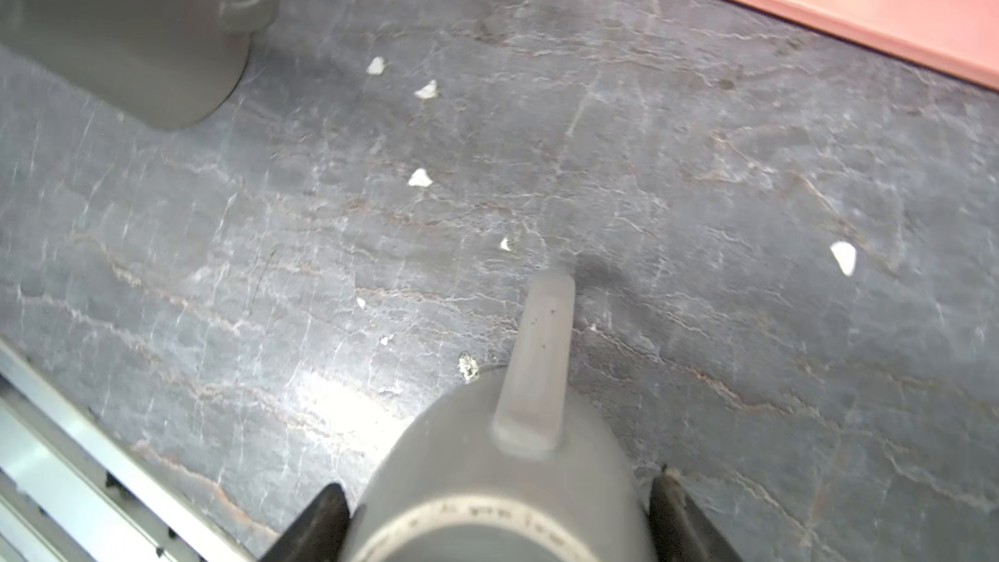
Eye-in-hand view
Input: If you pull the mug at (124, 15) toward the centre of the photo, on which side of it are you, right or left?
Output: Right.
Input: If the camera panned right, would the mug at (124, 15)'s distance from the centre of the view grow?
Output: Yes.
